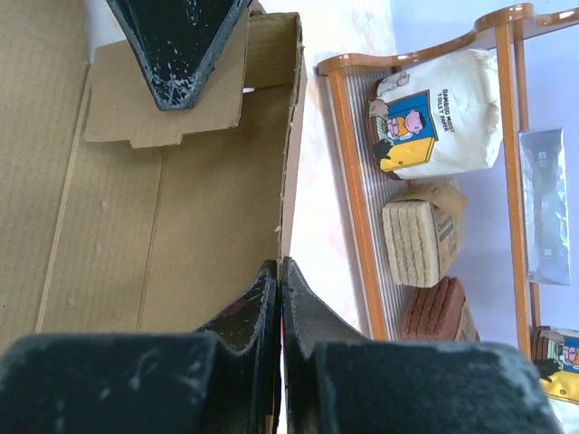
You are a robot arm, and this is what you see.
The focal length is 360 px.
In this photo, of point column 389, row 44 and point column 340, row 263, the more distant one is point column 389, row 44.
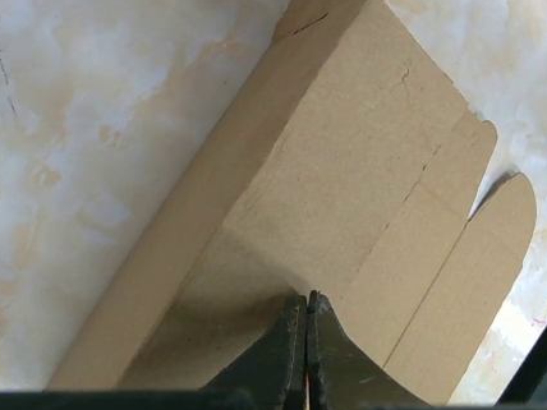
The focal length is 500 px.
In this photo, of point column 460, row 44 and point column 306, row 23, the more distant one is point column 460, row 44.
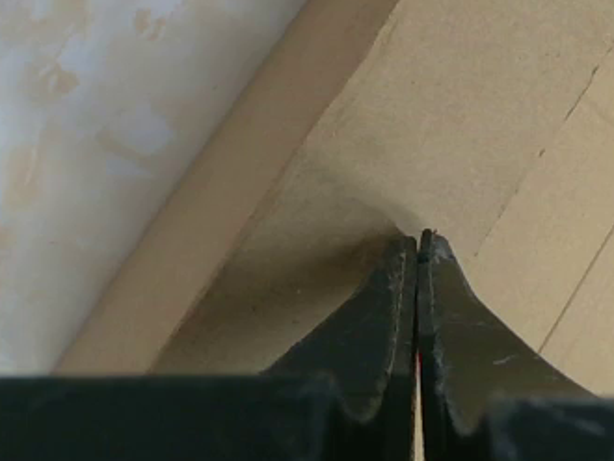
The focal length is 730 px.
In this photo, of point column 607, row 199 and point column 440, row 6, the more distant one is point column 607, row 199.
